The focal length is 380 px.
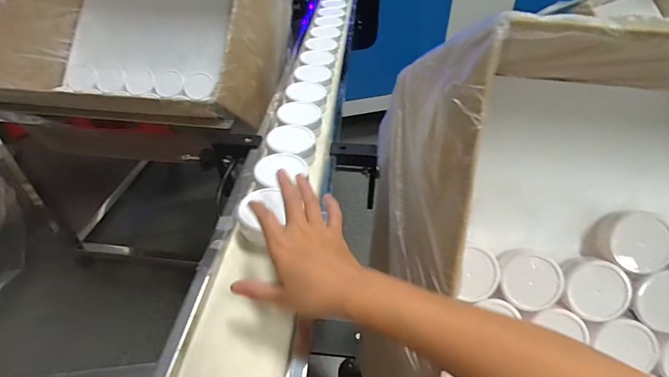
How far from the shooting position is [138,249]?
50.55 inches

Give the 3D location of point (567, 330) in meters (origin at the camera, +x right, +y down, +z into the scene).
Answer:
(0.295, 0.180, 0.485)

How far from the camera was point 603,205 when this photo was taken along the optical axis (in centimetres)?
51.5

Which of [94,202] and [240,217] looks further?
[94,202]

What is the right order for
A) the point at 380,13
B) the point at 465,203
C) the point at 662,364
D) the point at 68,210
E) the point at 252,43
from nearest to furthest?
the point at 465,203 < the point at 662,364 < the point at 252,43 < the point at 68,210 < the point at 380,13

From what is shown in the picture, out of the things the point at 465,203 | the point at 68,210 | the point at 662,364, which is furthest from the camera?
the point at 68,210

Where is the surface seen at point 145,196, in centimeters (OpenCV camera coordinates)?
(-65.7, 2.9, 132.9)

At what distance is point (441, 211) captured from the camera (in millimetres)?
371

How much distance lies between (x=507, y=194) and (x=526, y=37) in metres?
0.236

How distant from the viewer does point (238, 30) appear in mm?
795

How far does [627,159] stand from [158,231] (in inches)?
52.50

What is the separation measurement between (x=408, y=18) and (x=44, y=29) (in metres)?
1.093

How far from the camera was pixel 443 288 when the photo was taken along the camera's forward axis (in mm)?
356

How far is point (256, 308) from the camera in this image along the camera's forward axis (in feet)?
1.362

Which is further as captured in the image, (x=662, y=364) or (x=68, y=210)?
(x=68, y=210)

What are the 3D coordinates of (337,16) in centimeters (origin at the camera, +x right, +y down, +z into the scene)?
(0.8, -46.7, 103.7)

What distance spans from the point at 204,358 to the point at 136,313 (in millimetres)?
1039

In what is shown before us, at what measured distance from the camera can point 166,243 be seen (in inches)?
54.11

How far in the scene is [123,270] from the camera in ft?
4.032

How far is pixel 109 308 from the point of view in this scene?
1.167 meters

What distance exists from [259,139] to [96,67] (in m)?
0.640

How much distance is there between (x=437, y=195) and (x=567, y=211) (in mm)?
256

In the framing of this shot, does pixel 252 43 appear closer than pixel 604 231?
No
